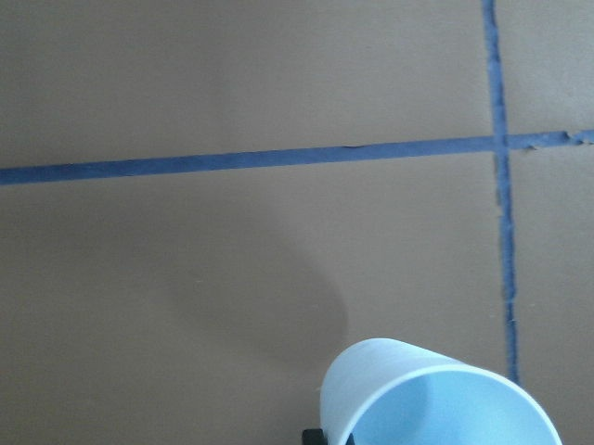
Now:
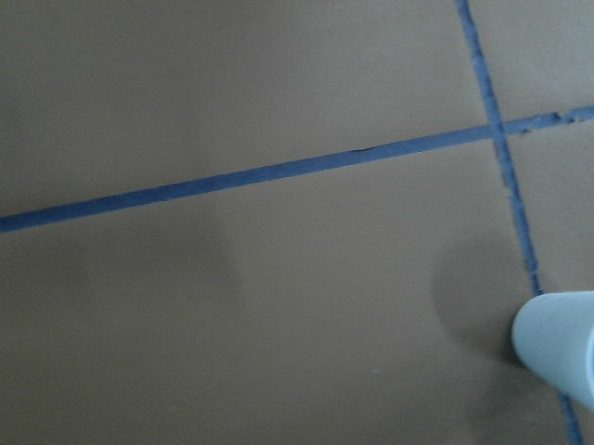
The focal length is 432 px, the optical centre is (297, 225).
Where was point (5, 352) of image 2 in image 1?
out of view
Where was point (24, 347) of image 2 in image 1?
out of view
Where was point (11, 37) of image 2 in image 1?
out of view
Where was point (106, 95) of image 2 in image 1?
out of view
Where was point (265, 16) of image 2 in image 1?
out of view
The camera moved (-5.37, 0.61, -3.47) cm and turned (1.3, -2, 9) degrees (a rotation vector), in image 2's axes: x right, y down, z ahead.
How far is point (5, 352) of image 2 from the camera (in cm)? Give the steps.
In image 1: out of view, so can't triangulate
Depth ≈ 28.1 cm
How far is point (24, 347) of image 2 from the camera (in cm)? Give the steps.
In image 1: out of view, so can't triangulate
Depth ≈ 28.2 cm
